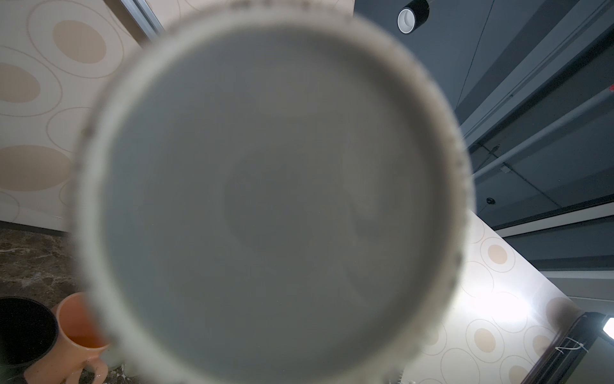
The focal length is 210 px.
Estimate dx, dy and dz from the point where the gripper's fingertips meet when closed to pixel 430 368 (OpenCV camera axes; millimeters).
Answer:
(365, 426, 525)

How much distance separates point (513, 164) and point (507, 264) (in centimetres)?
248.5

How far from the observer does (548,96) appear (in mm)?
1876

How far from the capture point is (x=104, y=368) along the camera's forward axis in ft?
0.982

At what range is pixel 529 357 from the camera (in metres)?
0.610

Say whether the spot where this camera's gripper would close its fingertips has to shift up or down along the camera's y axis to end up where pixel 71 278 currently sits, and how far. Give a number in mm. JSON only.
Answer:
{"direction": "down", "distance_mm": 115}

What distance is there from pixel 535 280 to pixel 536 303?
0.204 feet

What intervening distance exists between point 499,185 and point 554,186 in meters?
0.478

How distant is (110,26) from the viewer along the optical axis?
0.340m

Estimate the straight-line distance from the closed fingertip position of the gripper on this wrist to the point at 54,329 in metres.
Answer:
0.380

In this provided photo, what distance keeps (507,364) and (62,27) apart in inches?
46.78

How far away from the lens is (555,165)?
2.100 m

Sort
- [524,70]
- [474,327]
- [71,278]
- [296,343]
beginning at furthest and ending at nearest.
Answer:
1. [524,70]
2. [474,327]
3. [71,278]
4. [296,343]

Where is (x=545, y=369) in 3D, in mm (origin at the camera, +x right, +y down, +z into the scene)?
(661, 454, 587)

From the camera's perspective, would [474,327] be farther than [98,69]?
Yes

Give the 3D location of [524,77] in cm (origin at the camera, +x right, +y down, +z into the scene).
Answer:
(174.8, -85.2, 169.8)

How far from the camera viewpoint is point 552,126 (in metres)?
1.809

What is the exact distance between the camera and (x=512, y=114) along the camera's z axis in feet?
7.147

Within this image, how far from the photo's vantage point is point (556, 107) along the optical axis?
1.869 m

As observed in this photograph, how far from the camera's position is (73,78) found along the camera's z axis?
354mm

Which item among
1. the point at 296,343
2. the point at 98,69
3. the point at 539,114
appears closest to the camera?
the point at 296,343

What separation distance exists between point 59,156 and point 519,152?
3.364 metres

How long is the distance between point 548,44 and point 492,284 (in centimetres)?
186.2

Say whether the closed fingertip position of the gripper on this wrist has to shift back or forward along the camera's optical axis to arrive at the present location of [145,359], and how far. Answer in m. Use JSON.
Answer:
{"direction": "back", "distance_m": 0.043}

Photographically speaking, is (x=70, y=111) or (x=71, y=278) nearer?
(x=70, y=111)

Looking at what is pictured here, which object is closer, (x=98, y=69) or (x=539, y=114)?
(x=98, y=69)

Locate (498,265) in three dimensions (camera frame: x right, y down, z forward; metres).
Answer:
(0.624, 0.220, 0.689)
